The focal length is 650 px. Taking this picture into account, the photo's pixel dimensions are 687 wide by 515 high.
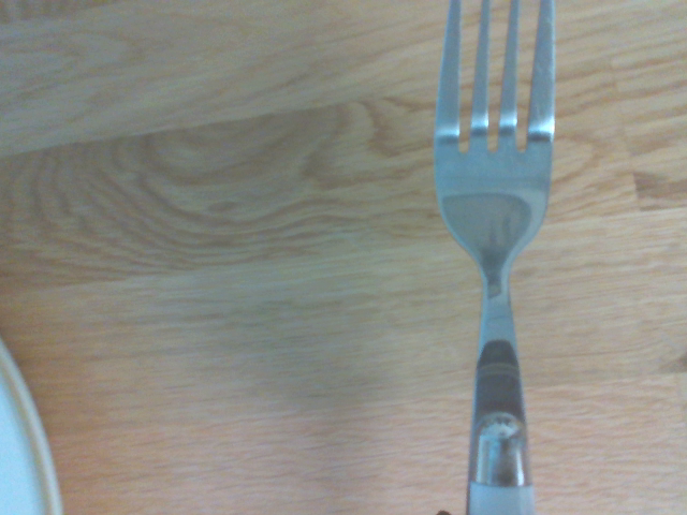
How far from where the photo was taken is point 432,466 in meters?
0.200

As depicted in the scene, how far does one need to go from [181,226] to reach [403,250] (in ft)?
0.246

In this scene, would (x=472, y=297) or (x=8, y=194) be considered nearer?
(x=472, y=297)

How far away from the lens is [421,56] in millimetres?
217

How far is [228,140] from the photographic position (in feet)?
0.730

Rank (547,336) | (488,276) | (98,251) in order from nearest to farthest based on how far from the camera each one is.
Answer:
(488,276), (547,336), (98,251)

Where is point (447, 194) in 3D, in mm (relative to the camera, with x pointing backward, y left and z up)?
(-151, -24, 13)

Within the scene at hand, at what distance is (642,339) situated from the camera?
19.7 centimetres

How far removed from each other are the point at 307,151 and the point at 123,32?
81 mm

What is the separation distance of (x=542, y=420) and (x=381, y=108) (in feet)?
0.363

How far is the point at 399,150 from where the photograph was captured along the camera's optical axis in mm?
214

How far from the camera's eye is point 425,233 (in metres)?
0.209

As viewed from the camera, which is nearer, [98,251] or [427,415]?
[427,415]

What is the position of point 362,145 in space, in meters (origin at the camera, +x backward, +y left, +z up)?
(-0.216, -0.006, 0.035)

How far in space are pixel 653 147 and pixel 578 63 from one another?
36 mm

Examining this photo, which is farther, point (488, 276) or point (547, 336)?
point (547, 336)

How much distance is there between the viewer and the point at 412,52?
0.715 feet

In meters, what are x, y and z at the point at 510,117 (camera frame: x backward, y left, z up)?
(-0.155, -0.039, 0.032)

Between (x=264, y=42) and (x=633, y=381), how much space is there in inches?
6.37

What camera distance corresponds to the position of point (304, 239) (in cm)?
21.4

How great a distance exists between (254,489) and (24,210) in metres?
0.124

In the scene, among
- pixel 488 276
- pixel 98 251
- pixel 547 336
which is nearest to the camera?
pixel 488 276

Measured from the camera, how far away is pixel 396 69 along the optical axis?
0.715 feet
